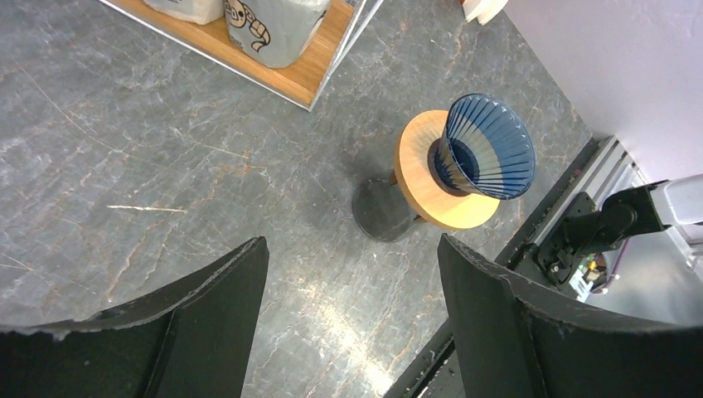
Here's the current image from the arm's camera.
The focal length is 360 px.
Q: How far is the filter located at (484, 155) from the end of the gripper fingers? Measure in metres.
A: 0.241 metres.
